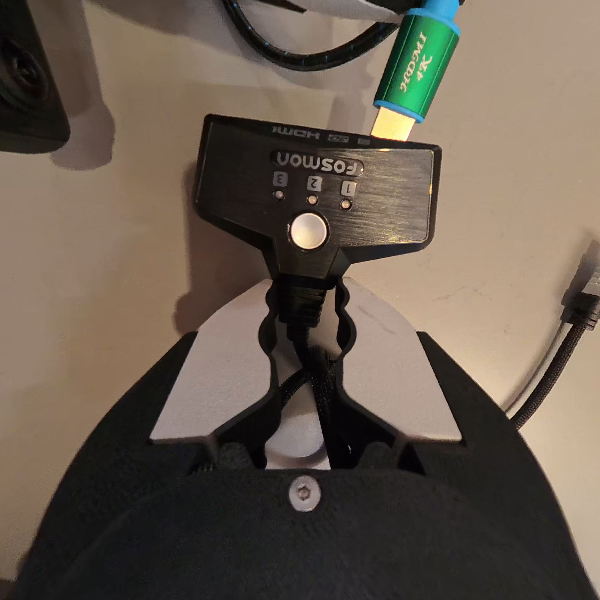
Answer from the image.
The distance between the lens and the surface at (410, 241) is 11.0 centimeters.
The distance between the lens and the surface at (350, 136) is 10.1 centimeters.
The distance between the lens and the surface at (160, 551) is 4.4 centimeters.
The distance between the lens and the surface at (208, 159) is 10.7 centimeters.
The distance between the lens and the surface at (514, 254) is 18.1 centimeters.
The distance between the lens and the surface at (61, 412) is 16.8 centimeters.
